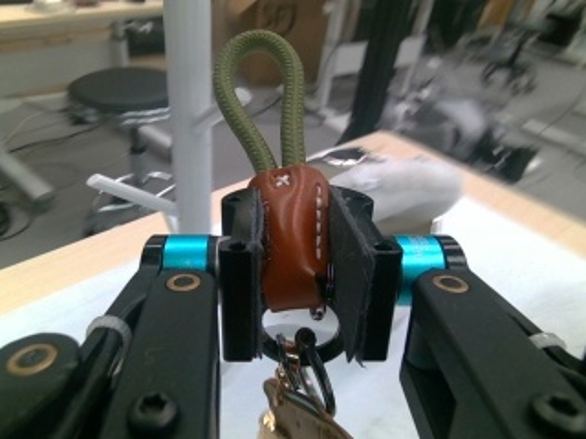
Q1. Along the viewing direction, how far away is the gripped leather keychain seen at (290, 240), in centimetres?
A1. Roughly 10 centimetres

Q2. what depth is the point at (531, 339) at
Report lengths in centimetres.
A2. Roughly 7 centimetres

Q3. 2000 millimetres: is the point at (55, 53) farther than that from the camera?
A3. Nope

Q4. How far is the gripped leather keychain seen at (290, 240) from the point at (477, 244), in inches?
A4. Roughly 16 inches

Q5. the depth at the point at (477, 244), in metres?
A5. Roughly 0.46 metres

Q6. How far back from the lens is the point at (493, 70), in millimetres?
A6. Roughly 3477 millimetres

